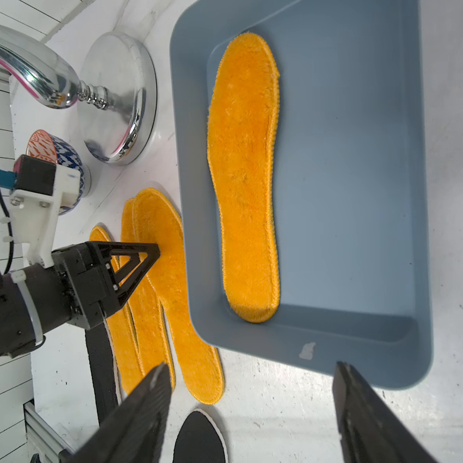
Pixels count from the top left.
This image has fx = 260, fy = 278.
Query: Laying a cloth over one half of the frame, right or left, which half leaves the part of the patterned bowl at <48, 147> uncovered?
Result: Right
Query: In standard image coordinates, is the x value of the patterned bowl at <48, 147> less than half the image width?
Result: Yes
